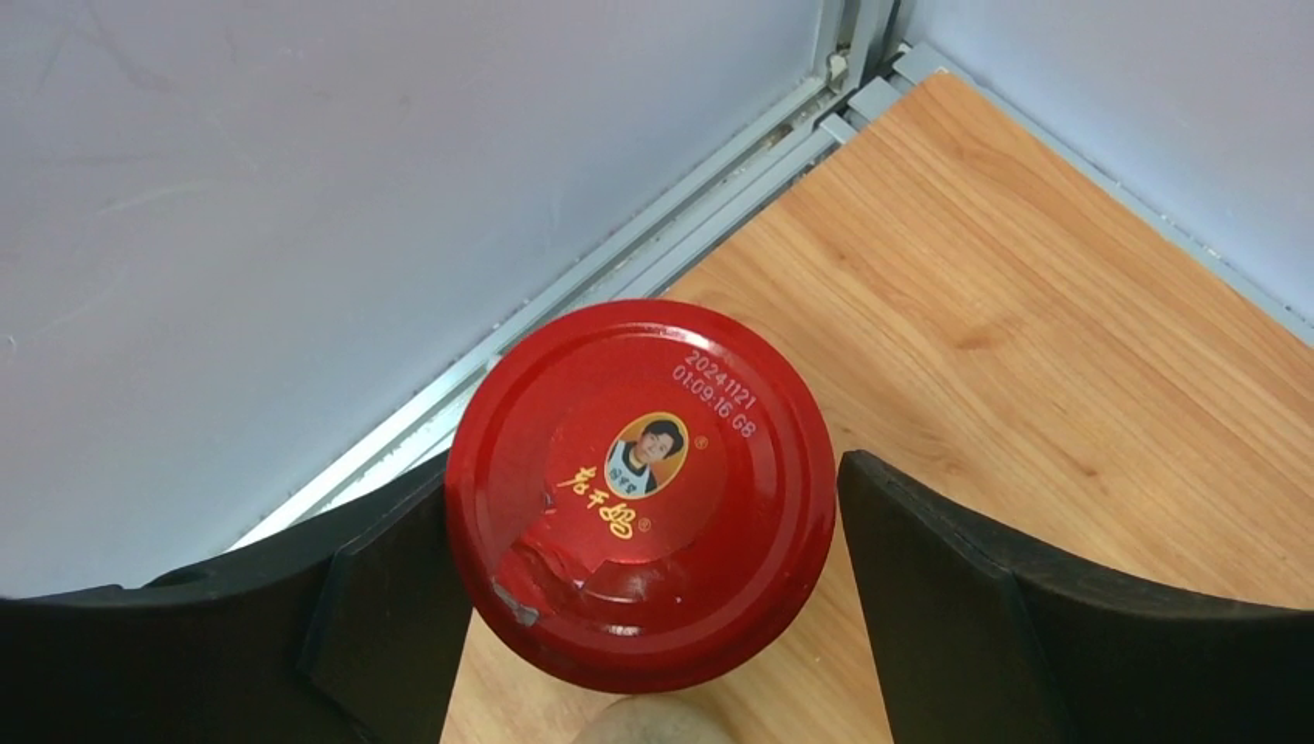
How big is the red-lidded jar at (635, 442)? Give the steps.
Real size ≈ 6.9 cm
Opposite edges: (625, 300), (655, 691)
Size in the image = √((655 − 625)² + (691 − 300)²) = 392 px
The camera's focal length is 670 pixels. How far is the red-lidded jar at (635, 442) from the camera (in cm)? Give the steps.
Depth = focal length × real size / size in the image = 670 × 6.9 / 392 = 11.8 cm
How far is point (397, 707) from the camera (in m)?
0.100
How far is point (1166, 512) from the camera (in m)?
0.228
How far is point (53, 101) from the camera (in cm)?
13.4
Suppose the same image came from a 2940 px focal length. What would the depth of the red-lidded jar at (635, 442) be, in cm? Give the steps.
Depth = focal length × real size / size in the image = 2940 × 6.9 / 392 = 51.8 cm
